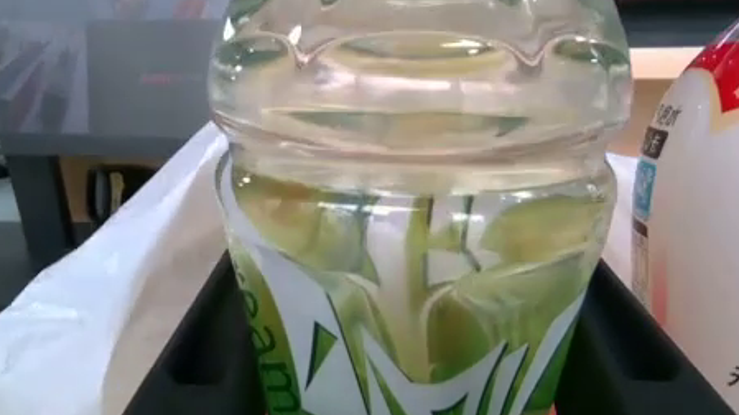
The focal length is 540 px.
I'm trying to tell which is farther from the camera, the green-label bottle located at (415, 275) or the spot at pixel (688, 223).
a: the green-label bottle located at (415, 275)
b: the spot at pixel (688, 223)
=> b
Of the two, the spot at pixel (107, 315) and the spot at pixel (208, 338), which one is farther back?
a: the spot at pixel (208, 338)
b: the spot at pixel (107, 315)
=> b
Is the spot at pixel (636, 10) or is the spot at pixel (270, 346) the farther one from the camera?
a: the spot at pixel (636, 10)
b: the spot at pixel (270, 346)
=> a
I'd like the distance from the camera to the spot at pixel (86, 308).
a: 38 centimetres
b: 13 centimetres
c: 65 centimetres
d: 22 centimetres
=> b
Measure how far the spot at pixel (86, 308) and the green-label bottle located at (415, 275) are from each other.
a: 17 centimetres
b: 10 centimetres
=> b
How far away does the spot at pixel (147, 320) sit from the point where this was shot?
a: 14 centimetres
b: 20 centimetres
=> a
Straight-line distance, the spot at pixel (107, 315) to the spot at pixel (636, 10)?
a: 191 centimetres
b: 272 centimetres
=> a
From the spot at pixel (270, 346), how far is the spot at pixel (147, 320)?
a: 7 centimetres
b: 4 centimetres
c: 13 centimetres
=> a
